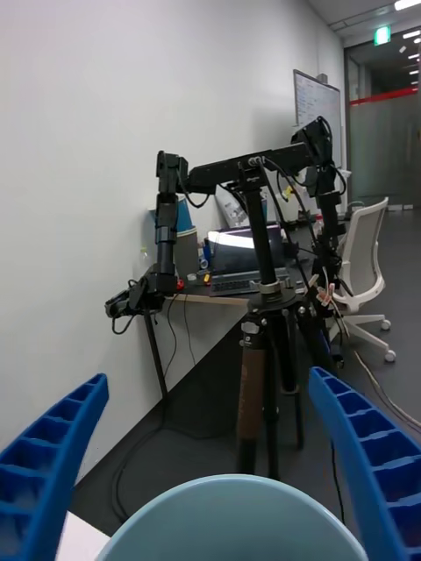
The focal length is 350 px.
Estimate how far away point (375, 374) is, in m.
1.96
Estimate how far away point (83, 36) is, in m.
1.43
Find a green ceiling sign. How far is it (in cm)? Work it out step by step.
Pixel: (380, 36)
Endpoints: (374, 36), (390, 36)
Span in pixels = 390 - 374 = 16 px
Real span ≈ 23.0 cm
Distance from the camera = focal length · real span / span in pixels = 350 · 23.0 / 16 = 503.1 cm
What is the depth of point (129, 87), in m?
1.65
